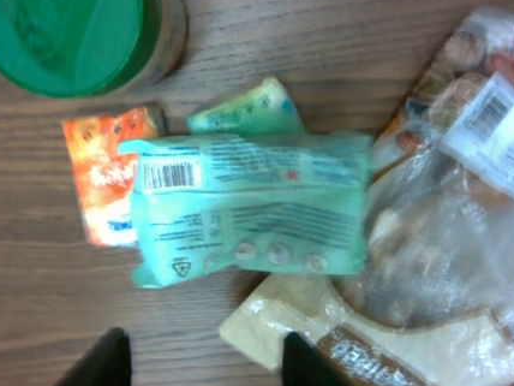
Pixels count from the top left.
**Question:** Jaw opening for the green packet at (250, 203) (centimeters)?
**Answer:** Approximately 6.0cm.

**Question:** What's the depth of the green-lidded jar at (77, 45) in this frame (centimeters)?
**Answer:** Close to 13.8cm.

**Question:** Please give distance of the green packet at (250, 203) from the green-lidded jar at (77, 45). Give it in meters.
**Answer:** Somewhere around 0.094m.

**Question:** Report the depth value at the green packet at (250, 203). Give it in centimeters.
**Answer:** I'd say 17.6cm.

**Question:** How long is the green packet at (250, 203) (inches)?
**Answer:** Estimated 4.2in.

